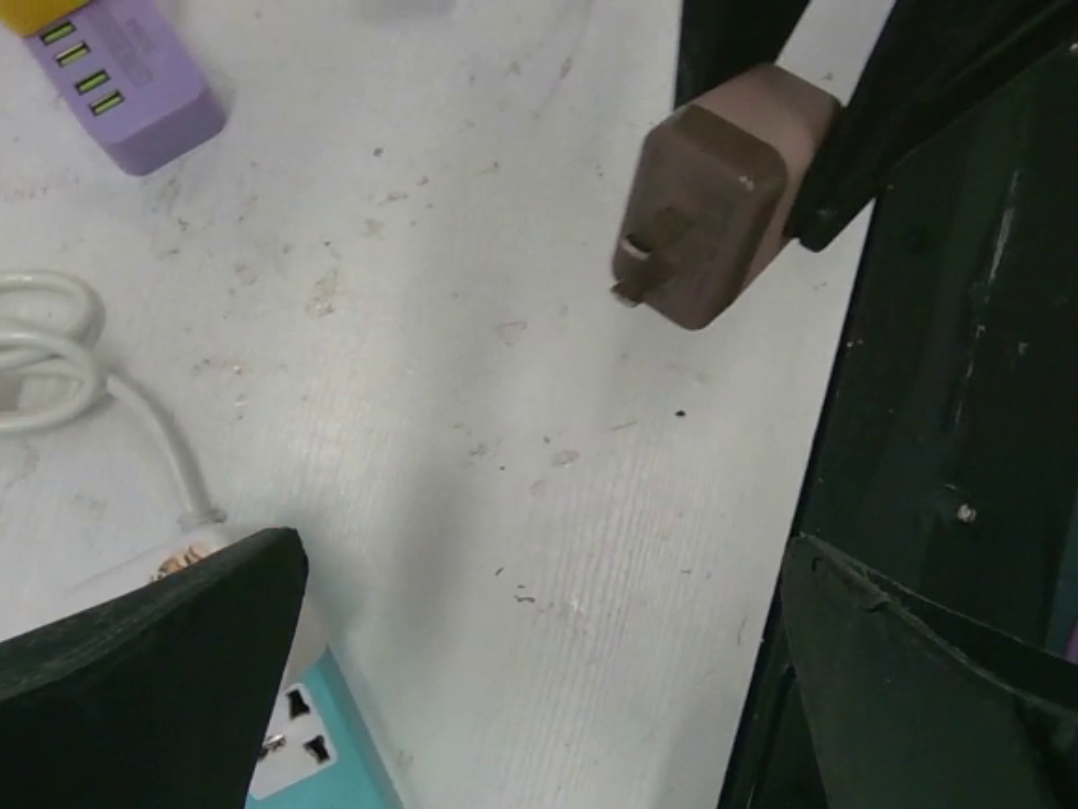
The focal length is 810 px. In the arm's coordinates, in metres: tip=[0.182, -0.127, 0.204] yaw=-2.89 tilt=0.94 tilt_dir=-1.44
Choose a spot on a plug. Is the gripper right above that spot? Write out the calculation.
Plug: at (728, 150)
Going straight down, the gripper lands at: (482, 519)
Error right in the image: about 0.034 m
Error up in the image: about 0.075 m
Image right, in the arm's axes = (cos(yaw), sin(yaw)) = (cos(-2.89), sin(-2.89)) = (-0.969, -0.249)
Image up, in the arm's axes = (-sin(yaw), cos(yaw)) = (0.249, -0.969)
Move = error right * image right + error up * image up = 0.034 * (-0.969, -0.249) + 0.075 * (0.249, -0.969) = (-0.014, -0.081) m
Goal = tip + move = (0.182, -0.127) + (-0.014, -0.081) = (0.168, -0.208) m
Distance to move = sqrt((-0.014)^2 + (-0.081)^2) = 0.082 m
Lined up (within 0.02 m)? 0.082 >= 0.02, so no
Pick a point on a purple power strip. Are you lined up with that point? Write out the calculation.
Purple power strip: at (113, 57)
Going straight down, the gripper lands at: (482, 519)
Error right in the image: about -0.143 m
Error up in the image: about 0.173 m
Image right, in the arm's axes = (cos(yaw), sin(yaw)) = (cos(-2.89), sin(-2.89)) = (-0.969, -0.249)
Image up, in the arm's axes = (-sin(yaw), cos(yaw)) = (0.249, -0.969)
Move = error right * image right + error up * image up = -0.143 * (-0.969, -0.249) + 0.173 * (0.249, -0.969) = (0.182, -0.132) m
Goal = tip + move = (0.182, -0.127) + (0.182, -0.132) = (0.364, -0.259) m
Distance to move = sqrt(0.182^2 + (-0.132)^2) = 0.225 m
Lined up (within 0.02 m)? 0.225 >= 0.02, so no
